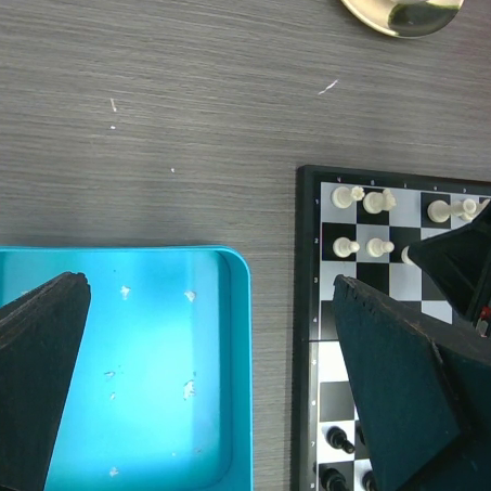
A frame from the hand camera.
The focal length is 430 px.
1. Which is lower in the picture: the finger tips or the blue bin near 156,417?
the blue bin near 156,417
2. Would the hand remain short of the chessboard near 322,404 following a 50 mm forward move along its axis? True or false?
false
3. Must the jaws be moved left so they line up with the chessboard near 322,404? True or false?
false
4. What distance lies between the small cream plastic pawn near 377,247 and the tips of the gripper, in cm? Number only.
24.4
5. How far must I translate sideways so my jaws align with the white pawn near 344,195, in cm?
right: 10.7
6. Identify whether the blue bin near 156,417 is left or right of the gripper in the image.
left
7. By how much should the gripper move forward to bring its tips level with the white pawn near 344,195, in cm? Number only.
16.3
